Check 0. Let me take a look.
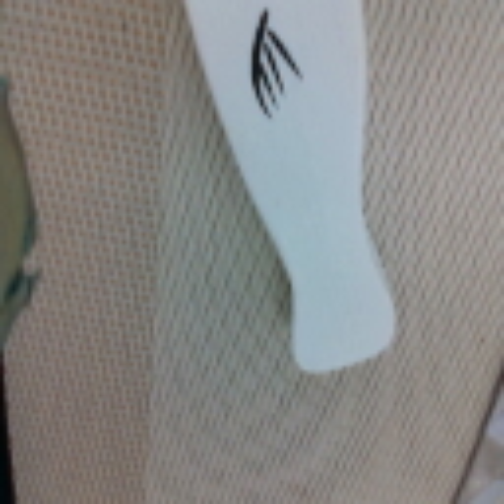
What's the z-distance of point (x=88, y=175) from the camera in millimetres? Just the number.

117

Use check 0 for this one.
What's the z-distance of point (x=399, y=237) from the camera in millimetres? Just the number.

120

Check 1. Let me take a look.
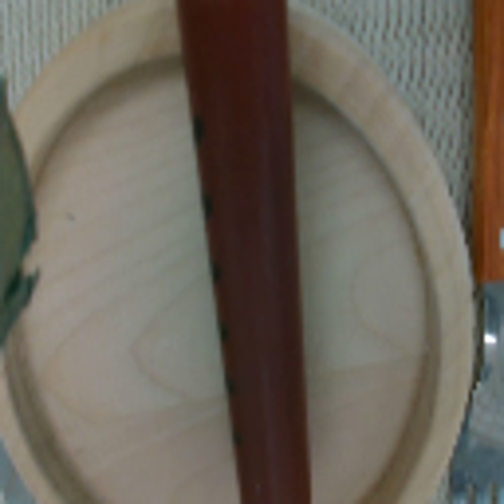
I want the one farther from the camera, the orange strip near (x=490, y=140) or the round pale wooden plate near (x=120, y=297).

round pale wooden plate

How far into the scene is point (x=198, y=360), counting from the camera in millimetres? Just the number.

129

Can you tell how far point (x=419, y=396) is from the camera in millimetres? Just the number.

123

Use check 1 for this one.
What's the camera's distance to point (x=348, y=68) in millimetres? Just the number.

98

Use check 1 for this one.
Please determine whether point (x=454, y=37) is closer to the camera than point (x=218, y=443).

Yes

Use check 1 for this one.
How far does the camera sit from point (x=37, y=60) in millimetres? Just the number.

114

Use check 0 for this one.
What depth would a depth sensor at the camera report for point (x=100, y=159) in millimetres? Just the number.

115

